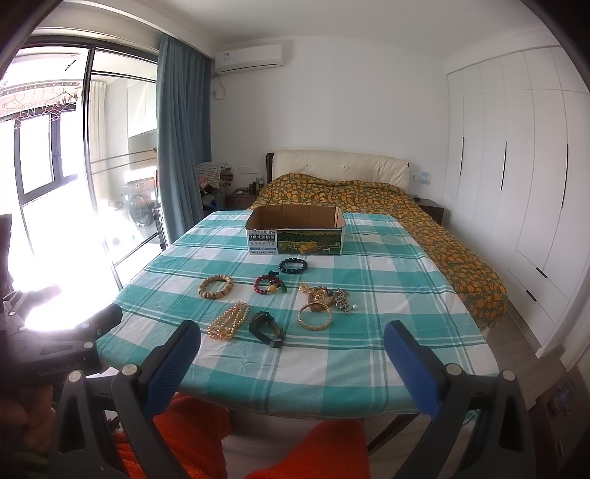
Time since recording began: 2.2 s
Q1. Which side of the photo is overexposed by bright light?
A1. The left side

Q2. How much farther off is the cardboard box @ (295, 236) than the tabletop @ (369, 332)?
A2. 24 cm

Q3. Along the viewing direction, how far away is the spot at pixel (103, 247)?
A3. 138 cm

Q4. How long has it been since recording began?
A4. 2.2 seconds

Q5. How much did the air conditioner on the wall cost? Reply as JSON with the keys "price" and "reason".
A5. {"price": null, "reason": "The photo doesn't show what it cost."}

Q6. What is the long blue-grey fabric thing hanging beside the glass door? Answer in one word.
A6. Curtain

